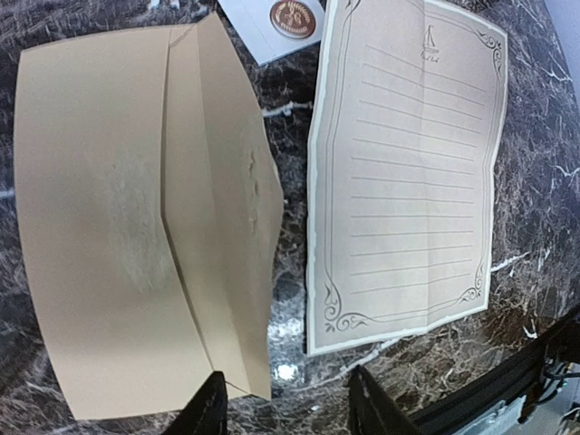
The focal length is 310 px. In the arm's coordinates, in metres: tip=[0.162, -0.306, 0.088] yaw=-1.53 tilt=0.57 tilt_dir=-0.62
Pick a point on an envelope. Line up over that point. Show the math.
Envelope: at (149, 192)
Where the gripper would land: (240, 324)
Offset right in the picture ~ -0.044 m
Offset up in the picture ~ 0.070 m
Picture right, in the arm's axes = (cos(yaw), sin(yaw)) = (cos(-1.53), sin(-1.53)) = (0.041, -0.999)
Picture up, in the arm's axes = (-sin(yaw), cos(yaw)) = (0.999, 0.041)
Move = offset right * picture right + offset up * picture up = -0.044 * (0.041, -0.999) + 0.070 * (0.999, 0.041) = (0.068, 0.047) m
Goal = tip + move = (0.162, -0.306) + (0.068, 0.047) = (0.230, -0.259) m
Distance to move = sqrt(0.068**2 + 0.047**2) = 0.083 m
Lined up before the move (within 0.02 m)? 0.083 >= 0.02, so no
